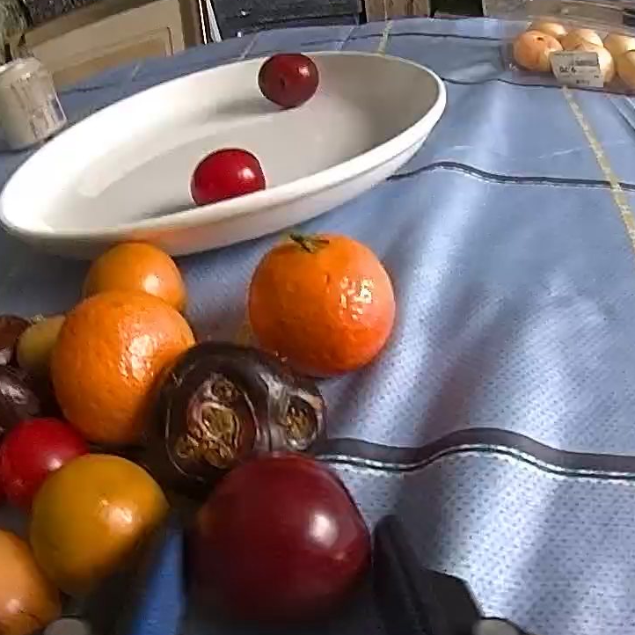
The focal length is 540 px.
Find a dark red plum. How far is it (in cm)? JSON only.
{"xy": [279, 536], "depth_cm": 10.4}
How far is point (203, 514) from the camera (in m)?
0.116
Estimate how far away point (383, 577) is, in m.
0.104
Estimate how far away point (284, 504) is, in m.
0.106
